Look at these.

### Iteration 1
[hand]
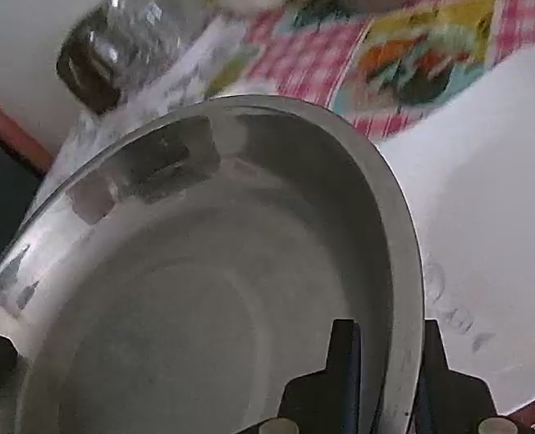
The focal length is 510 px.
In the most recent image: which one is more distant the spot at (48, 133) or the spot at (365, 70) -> spot at (48, 133)
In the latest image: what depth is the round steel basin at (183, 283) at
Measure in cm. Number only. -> 20.2

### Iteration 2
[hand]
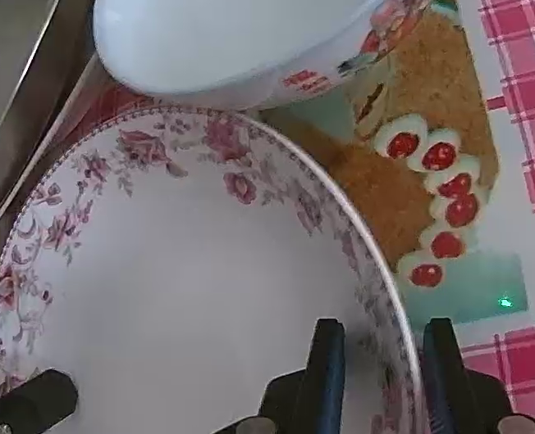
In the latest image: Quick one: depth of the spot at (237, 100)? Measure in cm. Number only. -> 11.1

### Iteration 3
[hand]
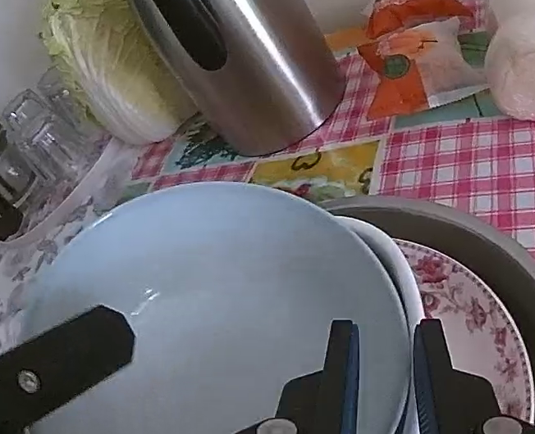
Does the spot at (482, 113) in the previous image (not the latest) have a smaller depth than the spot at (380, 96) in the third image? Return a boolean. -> True
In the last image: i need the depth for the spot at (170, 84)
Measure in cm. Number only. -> 47.4
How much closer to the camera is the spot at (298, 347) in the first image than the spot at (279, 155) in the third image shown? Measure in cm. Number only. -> 26.6
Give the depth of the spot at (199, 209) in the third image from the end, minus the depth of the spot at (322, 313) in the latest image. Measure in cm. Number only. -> 7.1
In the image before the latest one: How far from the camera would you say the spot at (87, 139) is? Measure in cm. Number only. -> 16.6
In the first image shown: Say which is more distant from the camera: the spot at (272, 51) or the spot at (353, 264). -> spot at (272, 51)
